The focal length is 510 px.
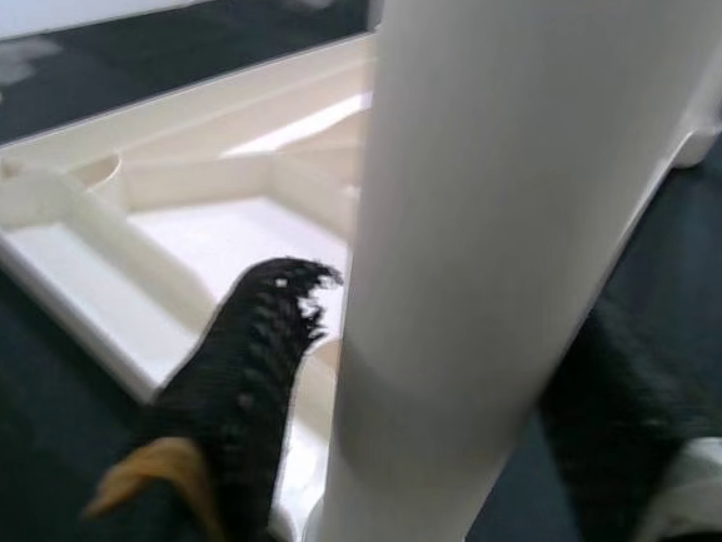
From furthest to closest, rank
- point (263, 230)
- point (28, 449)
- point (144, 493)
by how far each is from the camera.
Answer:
point (263, 230), point (28, 449), point (144, 493)

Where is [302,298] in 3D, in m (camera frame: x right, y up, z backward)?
(-0.010, -0.005, -0.085)

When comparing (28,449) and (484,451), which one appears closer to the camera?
(484,451)

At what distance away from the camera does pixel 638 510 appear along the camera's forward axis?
0.060m

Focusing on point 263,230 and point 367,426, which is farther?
point 263,230

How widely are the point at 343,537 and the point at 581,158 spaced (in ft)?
0.282

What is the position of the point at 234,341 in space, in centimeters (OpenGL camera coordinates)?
(-1.8, -1.0, -7.1)

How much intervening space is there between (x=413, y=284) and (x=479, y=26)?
3.0cm

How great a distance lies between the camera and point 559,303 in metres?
0.061

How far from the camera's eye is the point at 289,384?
78 mm

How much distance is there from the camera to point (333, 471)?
0.099m

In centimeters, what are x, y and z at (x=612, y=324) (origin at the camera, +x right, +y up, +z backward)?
(3.5, -0.7, -6.9)

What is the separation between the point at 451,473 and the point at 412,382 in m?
0.022

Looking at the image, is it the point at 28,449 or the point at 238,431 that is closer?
the point at 238,431

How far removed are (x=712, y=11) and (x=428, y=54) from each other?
2.9 cm

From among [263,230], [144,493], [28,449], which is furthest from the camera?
[263,230]

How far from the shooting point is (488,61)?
53mm

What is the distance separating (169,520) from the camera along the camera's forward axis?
6.0 cm

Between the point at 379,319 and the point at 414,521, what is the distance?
1.72 inches

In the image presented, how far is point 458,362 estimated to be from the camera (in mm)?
65

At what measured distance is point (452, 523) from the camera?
9.2 cm

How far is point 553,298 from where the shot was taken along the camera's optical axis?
6.0 centimetres

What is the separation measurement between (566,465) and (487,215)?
0.134 ft
